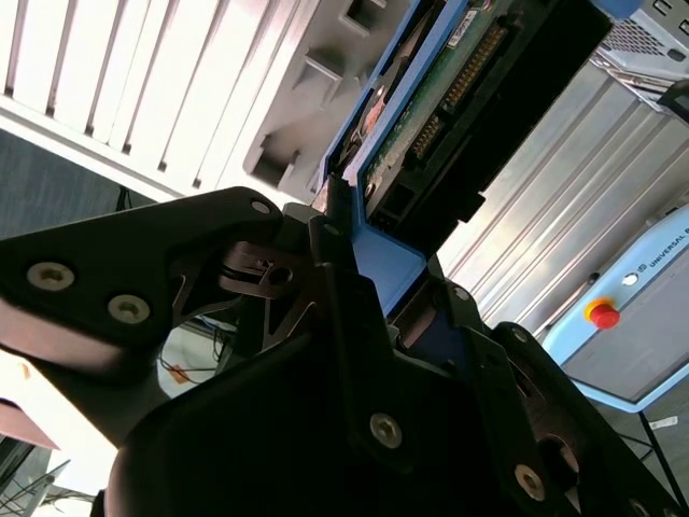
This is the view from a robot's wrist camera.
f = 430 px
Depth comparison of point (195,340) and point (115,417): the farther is point (195,340).
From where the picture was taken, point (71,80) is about 16 inches away.
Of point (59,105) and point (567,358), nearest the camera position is point (59,105).
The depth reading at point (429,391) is 3 inches.
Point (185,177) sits 18 inches from the camera.
